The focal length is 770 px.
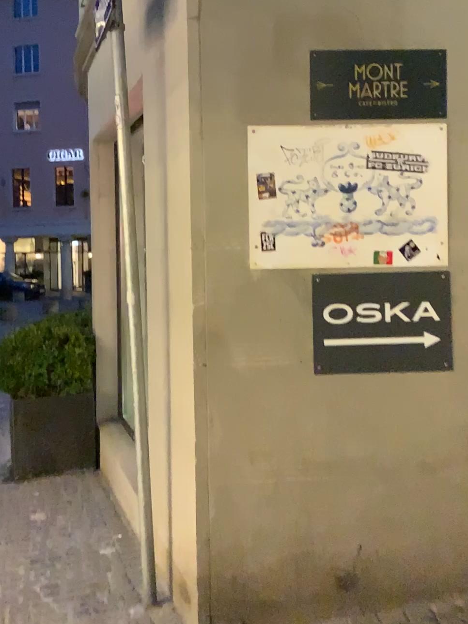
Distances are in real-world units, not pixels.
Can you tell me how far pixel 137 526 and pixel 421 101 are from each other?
2266 mm

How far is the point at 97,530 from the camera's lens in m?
4.56

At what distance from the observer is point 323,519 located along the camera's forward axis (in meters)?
3.13

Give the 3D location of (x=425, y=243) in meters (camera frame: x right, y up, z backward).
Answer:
(0.76, 0.27, -3.06)

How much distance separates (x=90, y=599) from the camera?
363 cm

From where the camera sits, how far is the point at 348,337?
307cm

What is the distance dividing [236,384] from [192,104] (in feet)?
3.64

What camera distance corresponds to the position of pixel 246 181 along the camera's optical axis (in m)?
2.99

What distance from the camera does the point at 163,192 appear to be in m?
3.04

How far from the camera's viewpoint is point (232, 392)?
306 cm

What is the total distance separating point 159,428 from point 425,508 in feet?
3.68

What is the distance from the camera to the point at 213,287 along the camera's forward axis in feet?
9.93

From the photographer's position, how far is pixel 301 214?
3022 millimetres

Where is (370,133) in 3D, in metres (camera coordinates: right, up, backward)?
(0.54, 0.71, -3.01)

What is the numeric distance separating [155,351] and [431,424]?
1.16 m

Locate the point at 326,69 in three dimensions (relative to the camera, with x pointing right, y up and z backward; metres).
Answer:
(0.37, 0.96, -2.98)
